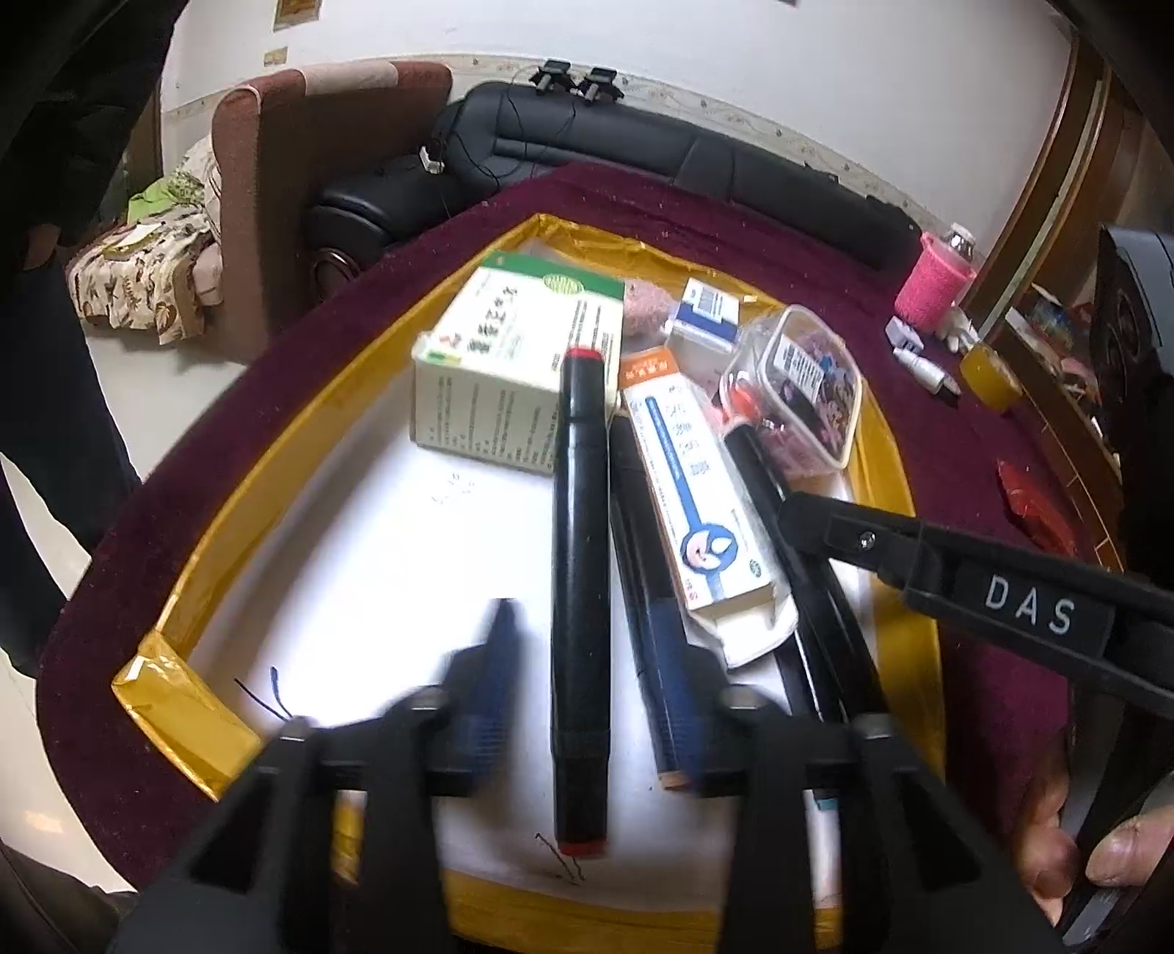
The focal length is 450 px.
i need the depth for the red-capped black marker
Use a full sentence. The camera is separated from the red-capped black marker by 11 cm.
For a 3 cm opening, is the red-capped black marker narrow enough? yep
